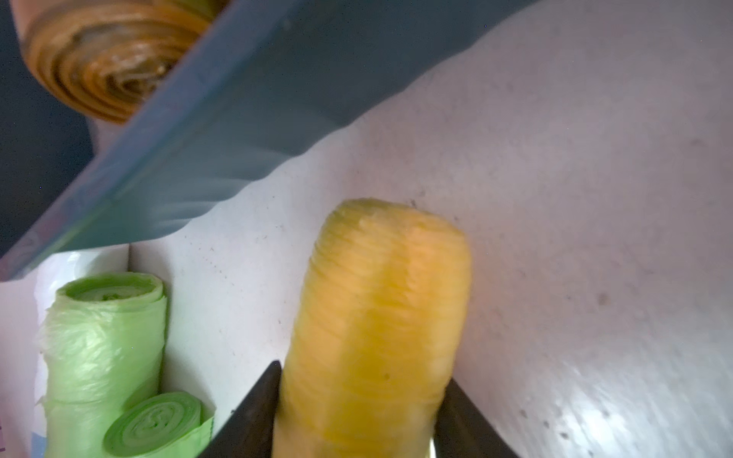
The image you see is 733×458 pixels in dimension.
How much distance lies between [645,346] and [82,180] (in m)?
0.157

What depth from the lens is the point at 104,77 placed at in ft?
0.221

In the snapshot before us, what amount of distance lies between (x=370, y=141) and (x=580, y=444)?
0.121 m

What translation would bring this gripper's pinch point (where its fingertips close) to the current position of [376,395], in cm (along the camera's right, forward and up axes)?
(0.5, -3.0, 1.1)

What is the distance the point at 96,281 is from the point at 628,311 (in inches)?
10.19

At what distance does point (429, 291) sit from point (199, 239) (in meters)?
0.147

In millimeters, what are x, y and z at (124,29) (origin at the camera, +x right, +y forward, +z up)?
(-54, 61, 44)

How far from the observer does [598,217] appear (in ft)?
0.254

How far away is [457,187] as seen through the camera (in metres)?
0.094

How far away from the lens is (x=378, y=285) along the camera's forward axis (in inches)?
2.60

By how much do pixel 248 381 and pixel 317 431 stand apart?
9.7 centimetres

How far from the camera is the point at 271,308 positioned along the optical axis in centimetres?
13.5

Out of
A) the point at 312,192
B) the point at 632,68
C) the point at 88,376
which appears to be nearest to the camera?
the point at 632,68

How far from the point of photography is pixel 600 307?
7.8cm

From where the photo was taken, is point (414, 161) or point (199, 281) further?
point (199, 281)

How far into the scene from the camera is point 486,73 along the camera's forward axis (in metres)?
0.088

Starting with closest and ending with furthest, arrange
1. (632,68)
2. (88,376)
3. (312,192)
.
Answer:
(632,68) < (312,192) < (88,376)

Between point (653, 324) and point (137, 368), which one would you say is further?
point (137, 368)

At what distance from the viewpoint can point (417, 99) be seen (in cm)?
9.9

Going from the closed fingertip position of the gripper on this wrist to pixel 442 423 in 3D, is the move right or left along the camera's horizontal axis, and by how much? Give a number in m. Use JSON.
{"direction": "right", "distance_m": 0.027}

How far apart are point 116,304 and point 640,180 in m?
0.232

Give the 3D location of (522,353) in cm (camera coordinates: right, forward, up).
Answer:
(5.8, 8.7, -3.9)

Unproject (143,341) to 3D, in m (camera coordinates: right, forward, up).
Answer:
(-0.128, 0.157, -0.064)

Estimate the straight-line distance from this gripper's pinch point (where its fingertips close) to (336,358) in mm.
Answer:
35

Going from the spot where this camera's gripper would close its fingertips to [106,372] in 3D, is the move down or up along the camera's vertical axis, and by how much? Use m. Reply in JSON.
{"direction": "down", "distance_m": 0.026}

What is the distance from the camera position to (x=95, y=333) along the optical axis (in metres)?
0.140

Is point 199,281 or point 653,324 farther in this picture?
point 199,281
